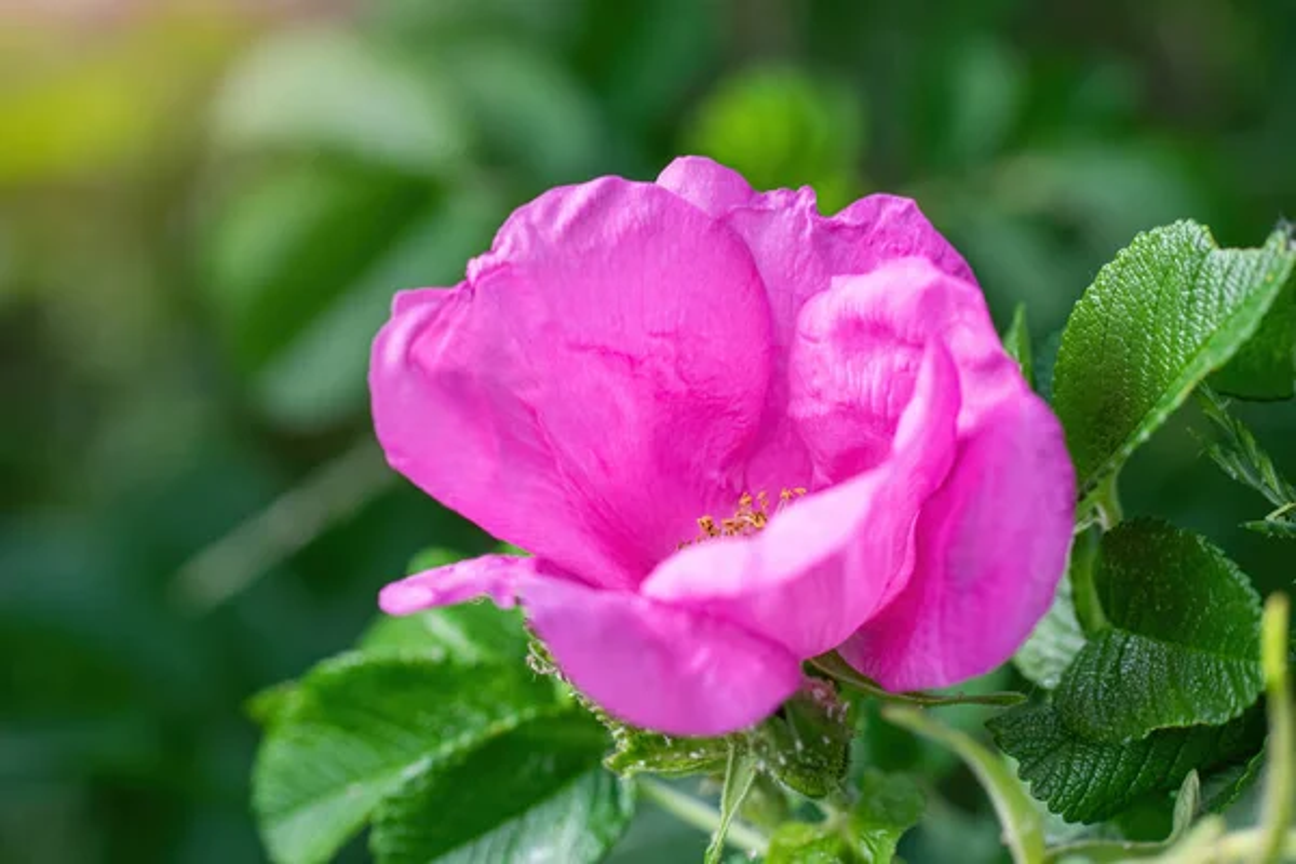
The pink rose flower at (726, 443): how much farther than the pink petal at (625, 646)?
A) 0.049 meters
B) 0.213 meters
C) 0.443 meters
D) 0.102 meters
A
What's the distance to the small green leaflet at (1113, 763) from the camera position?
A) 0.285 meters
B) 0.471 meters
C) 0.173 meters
A
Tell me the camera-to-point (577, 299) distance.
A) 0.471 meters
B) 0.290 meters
B
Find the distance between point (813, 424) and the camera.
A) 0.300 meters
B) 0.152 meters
A
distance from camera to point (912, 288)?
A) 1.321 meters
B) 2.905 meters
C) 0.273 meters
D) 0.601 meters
C
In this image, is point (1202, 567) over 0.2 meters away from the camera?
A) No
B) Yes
B
